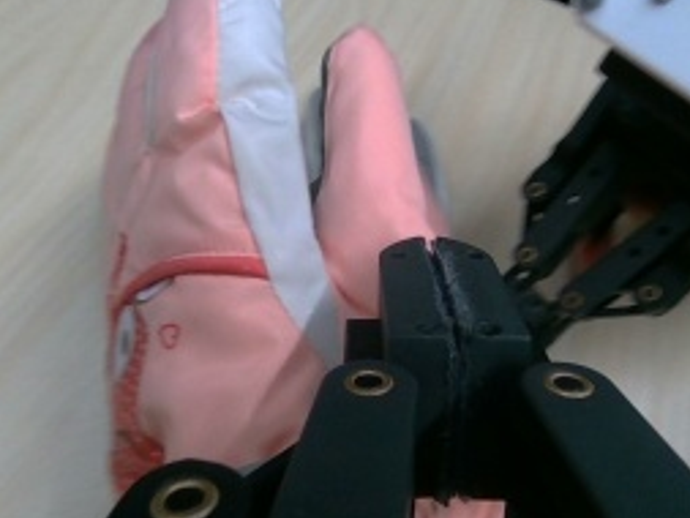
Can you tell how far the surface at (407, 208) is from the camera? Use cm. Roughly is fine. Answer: It's roughly 13 centimeters from the lens.
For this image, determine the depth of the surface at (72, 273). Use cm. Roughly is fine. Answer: Around 22 centimeters.
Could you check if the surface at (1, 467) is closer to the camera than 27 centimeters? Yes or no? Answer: Yes.
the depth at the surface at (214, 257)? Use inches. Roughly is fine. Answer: About 4 inches from the camera.
